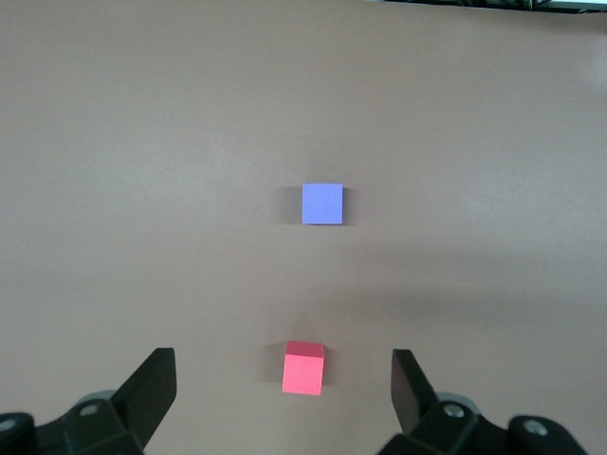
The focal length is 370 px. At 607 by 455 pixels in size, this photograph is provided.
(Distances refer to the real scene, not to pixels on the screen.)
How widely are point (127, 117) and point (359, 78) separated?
390 mm

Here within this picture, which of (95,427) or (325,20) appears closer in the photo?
(95,427)

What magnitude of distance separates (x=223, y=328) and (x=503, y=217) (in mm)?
510

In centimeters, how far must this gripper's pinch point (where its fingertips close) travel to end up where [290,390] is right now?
44.6

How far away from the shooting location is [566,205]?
2.013 ft

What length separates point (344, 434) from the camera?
0.64 meters

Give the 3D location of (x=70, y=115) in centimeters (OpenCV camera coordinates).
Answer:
(-39.3, -19.4, 60.6)

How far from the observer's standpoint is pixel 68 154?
610 mm

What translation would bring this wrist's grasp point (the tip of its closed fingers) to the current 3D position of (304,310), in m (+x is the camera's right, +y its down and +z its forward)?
(0.008, 0.072, 0.462)

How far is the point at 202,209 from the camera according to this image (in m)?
0.62

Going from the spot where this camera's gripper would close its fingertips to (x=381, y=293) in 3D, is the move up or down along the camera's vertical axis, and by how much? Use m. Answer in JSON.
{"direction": "down", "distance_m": 0.043}

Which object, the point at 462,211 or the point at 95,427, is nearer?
the point at 95,427

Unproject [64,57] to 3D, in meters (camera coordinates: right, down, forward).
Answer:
(-0.398, -0.288, 0.601)

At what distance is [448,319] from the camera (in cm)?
62.6

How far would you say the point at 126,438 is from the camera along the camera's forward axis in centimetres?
8.6

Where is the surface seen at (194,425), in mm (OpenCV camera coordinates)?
(-196, 339, 639)

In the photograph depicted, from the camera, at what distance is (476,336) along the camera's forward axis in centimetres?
62.7

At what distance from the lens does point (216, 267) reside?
0.62 meters

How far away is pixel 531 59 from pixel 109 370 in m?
0.89

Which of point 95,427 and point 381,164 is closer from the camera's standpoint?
point 95,427

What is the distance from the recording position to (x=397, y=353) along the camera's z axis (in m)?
0.15

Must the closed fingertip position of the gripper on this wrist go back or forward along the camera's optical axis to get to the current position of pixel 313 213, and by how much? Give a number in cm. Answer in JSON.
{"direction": "forward", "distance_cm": 39.2}

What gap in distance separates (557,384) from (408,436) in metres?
0.71

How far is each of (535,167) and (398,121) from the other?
9.53 inches

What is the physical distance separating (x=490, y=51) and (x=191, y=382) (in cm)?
75.2
